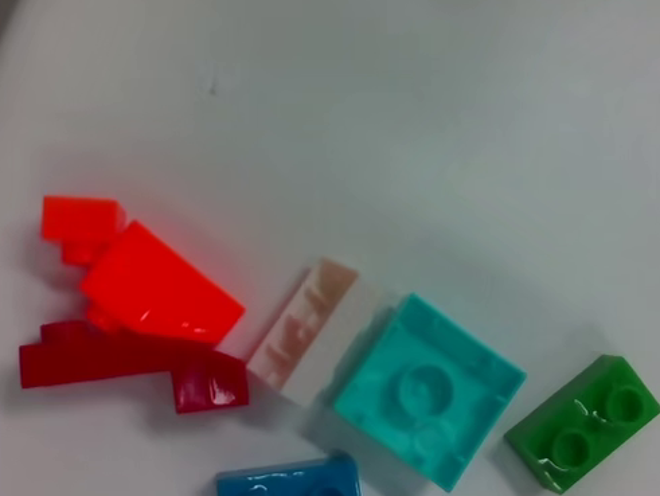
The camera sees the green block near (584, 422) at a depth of 18.9 centimeters.
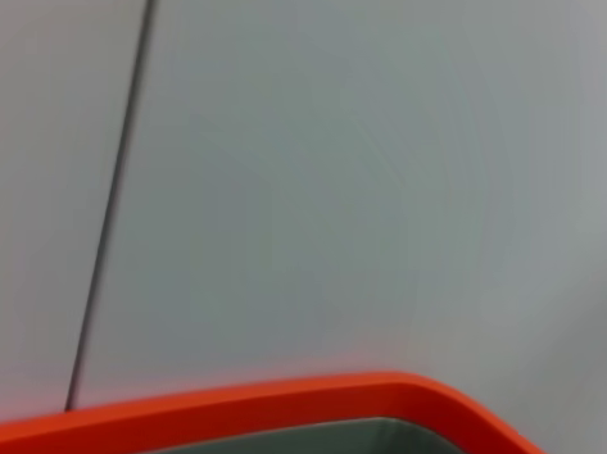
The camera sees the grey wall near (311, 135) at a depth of 31.0 centimeters.
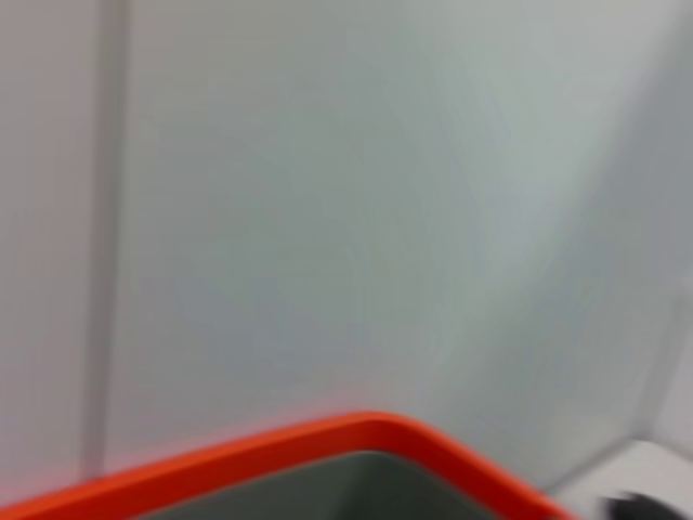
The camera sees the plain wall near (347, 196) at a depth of 37.3 centimeters.
